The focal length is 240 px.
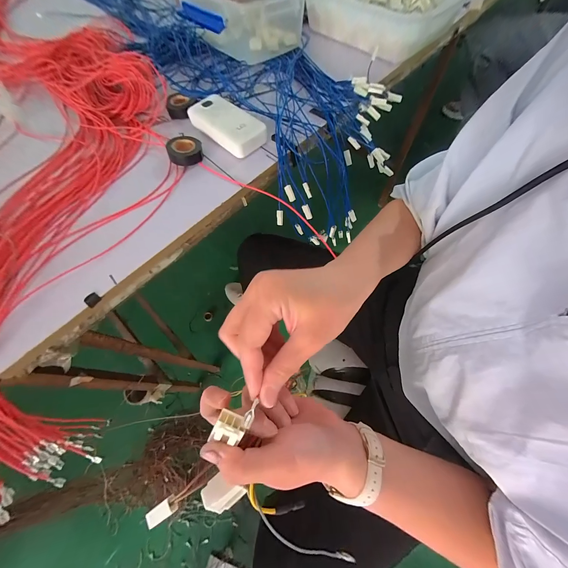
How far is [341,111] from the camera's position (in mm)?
435

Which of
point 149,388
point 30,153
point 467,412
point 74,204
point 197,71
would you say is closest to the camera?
point 467,412

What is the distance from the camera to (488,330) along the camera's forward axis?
218 millimetres

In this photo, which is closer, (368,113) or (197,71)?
(368,113)

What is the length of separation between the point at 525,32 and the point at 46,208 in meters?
1.635

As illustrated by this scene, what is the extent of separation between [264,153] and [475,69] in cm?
122.1

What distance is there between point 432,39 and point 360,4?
0.164m

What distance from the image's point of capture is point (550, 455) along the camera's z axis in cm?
16.9

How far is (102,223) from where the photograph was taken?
0.363 metres

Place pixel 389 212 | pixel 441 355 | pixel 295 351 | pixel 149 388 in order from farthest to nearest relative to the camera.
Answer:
pixel 149 388
pixel 389 212
pixel 441 355
pixel 295 351

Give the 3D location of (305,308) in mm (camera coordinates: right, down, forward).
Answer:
(15, 18, 173)

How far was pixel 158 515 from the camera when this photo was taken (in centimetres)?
16.9

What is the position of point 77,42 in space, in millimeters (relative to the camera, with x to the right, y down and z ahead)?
(-459, -537, 538)

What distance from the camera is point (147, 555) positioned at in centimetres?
75.0

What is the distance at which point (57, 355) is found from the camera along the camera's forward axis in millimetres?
309

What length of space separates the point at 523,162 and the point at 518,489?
260mm

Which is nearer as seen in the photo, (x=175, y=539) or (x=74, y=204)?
(x=74, y=204)

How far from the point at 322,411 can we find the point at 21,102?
2.488ft

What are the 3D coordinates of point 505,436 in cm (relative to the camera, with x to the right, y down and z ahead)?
(17.8, 12.3, 19.4)

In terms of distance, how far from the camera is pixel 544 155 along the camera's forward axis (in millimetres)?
177

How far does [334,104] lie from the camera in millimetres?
439

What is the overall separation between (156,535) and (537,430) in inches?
42.71

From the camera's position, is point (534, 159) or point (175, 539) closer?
point (534, 159)
